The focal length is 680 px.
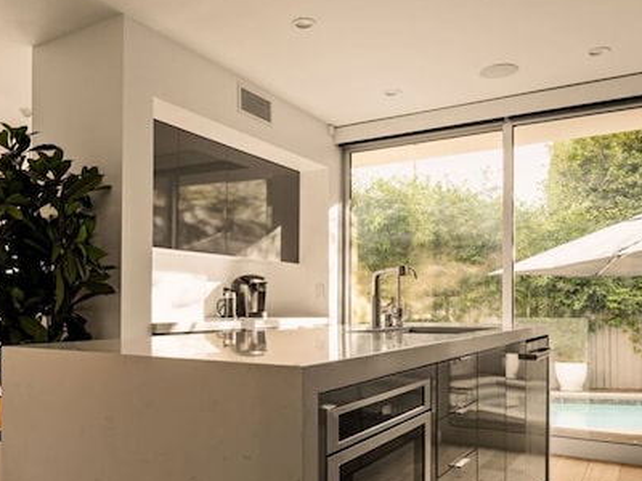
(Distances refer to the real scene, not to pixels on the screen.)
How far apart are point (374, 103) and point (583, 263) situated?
73.6 inches

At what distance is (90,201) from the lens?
11.4ft

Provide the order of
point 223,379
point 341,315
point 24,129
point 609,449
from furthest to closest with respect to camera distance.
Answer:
point 341,315 → point 609,449 → point 24,129 → point 223,379

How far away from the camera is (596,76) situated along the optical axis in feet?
15.1

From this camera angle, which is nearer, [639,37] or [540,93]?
[639,37]

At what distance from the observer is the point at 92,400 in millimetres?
1761

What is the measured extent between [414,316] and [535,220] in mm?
1218

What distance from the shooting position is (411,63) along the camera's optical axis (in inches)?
168

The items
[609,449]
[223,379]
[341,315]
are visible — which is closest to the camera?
[223,379]

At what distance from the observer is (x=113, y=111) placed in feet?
11.3

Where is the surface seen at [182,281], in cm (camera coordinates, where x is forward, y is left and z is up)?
(469, 96, -28)

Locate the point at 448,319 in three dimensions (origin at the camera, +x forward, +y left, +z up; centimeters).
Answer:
(538, -99, -61)

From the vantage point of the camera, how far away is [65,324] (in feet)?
10.9

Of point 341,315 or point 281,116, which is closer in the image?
point 281,116

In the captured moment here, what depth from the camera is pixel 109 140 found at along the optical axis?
11.3 ft

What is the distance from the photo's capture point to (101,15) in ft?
11.3

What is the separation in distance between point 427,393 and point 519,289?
128 inches

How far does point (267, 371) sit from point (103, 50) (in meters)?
2.64

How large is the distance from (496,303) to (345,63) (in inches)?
85.2

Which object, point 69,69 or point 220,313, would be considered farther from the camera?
point 220,313

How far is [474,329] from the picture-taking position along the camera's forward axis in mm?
3642

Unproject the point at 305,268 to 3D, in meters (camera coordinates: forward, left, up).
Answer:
(5.77, 0.13, -0.24)

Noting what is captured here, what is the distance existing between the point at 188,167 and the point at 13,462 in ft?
8.73
